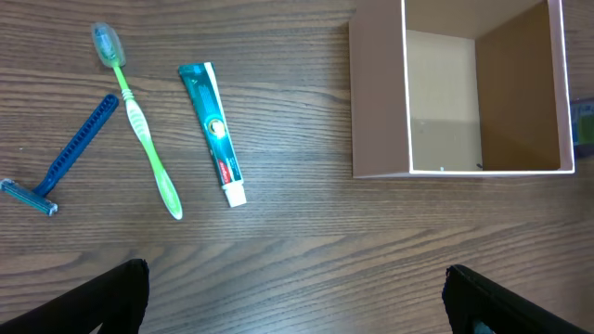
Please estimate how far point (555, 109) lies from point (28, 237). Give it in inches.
about 20 in
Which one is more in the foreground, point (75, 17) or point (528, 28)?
point (75, 17)
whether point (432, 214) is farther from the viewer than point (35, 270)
yep
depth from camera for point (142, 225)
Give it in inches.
about 11 in
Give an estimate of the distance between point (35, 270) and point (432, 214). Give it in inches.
about 16 in
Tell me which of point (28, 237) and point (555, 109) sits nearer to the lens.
point (28, 237)
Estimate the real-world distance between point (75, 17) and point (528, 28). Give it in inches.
about 18 in
